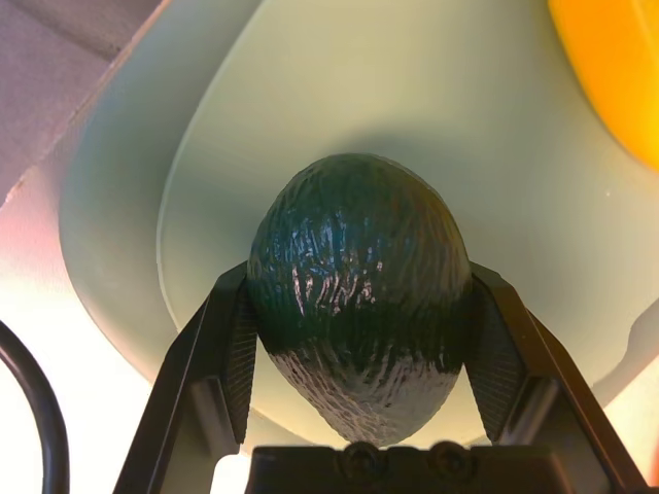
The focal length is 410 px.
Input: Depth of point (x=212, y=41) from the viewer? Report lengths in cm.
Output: About 12.5 cm
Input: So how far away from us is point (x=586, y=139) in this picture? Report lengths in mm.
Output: About 136 mm
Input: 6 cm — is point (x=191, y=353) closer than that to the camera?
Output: No
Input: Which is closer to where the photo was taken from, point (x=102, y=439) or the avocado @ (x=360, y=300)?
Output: The avocado @ (x=360, y=300)
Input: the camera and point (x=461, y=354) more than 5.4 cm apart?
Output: Yes
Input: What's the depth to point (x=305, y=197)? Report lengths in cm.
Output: About 9.8 cm
